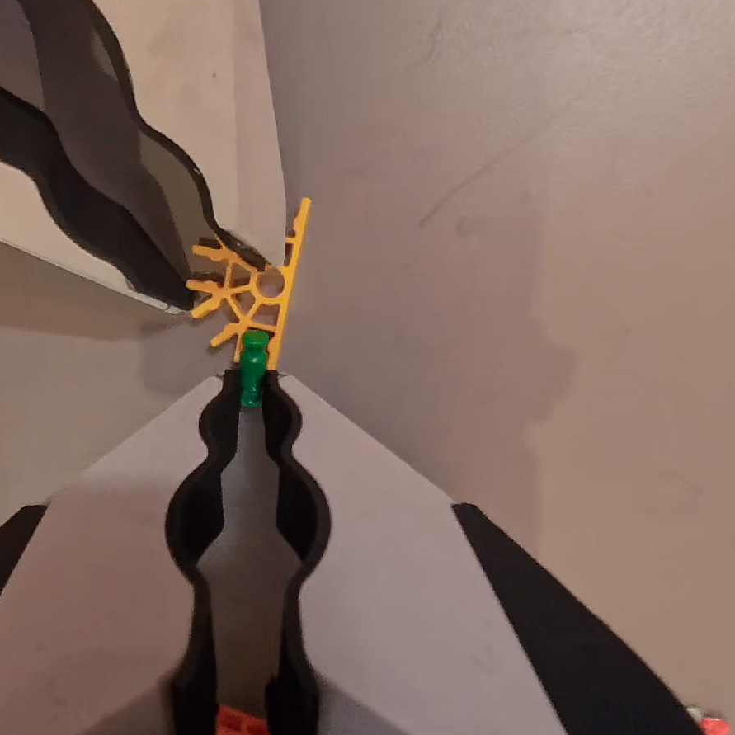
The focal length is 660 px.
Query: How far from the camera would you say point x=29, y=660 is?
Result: About 6.3 cm.
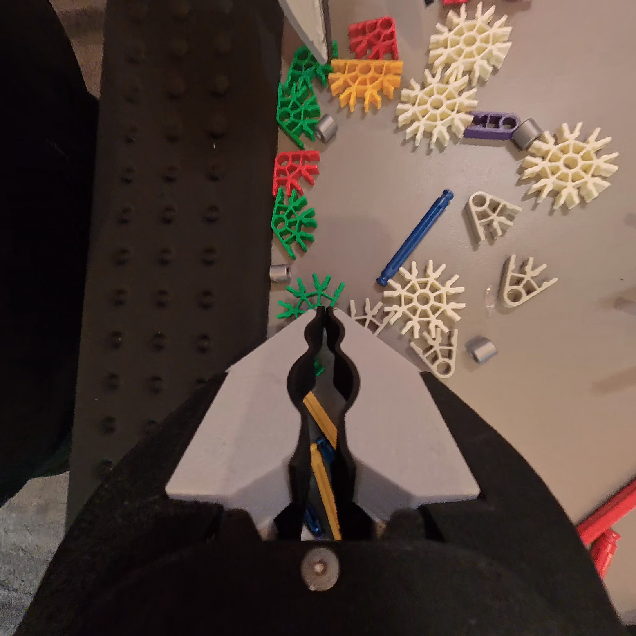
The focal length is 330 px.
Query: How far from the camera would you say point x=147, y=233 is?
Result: About 17.4 cm.
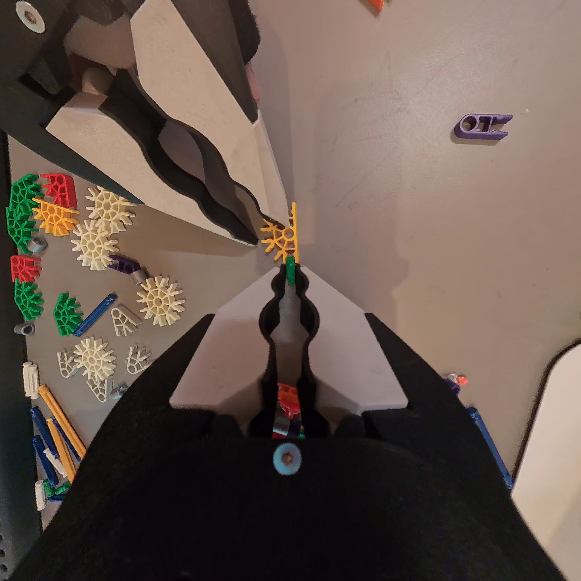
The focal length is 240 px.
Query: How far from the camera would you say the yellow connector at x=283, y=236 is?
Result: About 15.6 cm.
